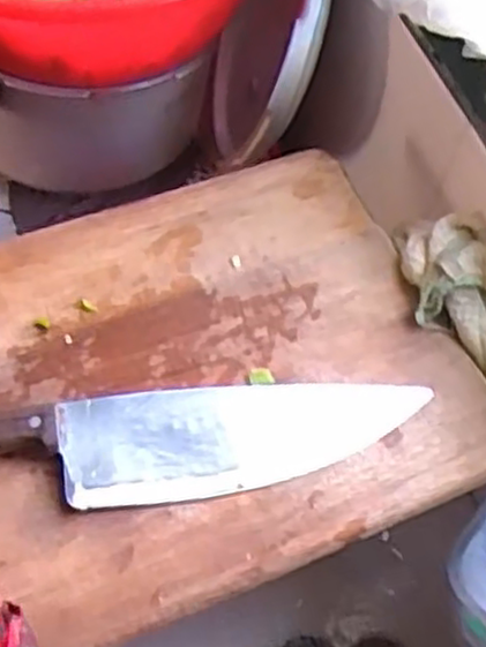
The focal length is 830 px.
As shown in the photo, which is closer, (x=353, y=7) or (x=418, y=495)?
(x=418, y=495)

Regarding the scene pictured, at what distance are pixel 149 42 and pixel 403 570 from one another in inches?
18.30

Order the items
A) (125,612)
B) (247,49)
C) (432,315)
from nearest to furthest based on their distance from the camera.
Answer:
(125,612), (432,315), (247,49)

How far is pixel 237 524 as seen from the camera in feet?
1.672

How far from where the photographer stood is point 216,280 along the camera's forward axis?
596 millimetres

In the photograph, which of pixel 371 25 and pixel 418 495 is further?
pixel 371 25

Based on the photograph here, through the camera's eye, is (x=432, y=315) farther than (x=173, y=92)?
No

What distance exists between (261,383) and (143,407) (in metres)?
0.081

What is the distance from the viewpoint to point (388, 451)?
0.541 meters

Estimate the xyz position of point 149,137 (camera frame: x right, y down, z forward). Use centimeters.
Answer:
(-9.1, -18.1, 79.0)

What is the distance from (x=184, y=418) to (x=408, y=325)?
6.99 inches

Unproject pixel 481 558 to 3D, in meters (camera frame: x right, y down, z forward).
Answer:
(0.147, 0.144, 0.532)

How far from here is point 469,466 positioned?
1.775 feet

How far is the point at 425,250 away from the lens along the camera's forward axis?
0.607m

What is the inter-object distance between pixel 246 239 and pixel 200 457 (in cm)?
17.7

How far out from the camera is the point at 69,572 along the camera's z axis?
48.1 centimetres

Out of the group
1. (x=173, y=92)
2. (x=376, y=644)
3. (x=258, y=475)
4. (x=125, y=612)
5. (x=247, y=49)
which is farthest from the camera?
(x=247, y=49)

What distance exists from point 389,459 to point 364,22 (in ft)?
1.299

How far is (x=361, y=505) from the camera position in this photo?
0.520 m

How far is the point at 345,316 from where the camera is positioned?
59.5 cm

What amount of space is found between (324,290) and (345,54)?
0.897 ft

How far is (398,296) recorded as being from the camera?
23.82 inches

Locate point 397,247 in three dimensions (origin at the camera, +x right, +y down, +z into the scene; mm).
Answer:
(115, -58, 623)
